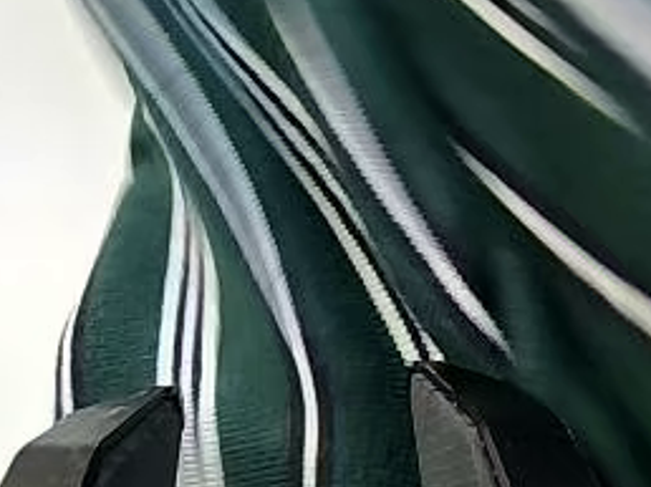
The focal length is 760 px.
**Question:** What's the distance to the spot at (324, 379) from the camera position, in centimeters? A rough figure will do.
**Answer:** 11

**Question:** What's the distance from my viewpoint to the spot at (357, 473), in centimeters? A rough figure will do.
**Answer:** 10

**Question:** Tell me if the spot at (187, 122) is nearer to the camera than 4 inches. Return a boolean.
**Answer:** False

